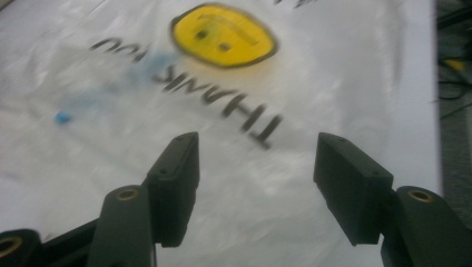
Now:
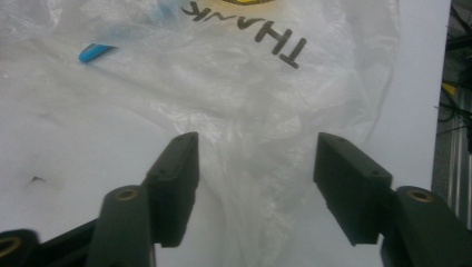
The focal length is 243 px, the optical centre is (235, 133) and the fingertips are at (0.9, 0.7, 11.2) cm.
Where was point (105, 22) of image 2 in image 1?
[76, 89]
